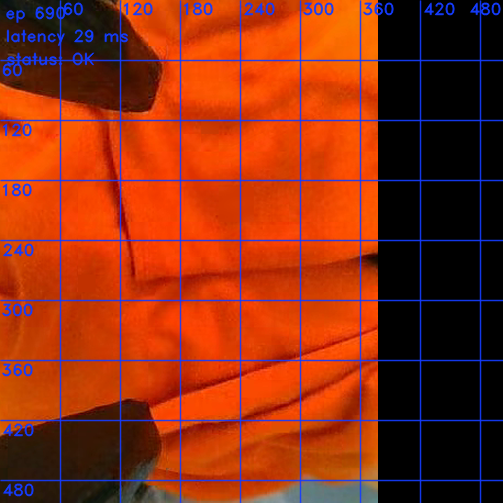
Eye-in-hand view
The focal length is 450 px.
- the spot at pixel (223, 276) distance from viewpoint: 15 centimetres
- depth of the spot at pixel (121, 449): 8 centimetres
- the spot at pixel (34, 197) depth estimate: 14 centimetres
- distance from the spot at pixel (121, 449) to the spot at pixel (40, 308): 7 centimetres
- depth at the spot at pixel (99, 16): 7 centimetres
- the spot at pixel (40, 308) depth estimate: 14 centimetres
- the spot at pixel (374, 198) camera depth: 14 centimetres
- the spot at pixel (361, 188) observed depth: 14 centimetres
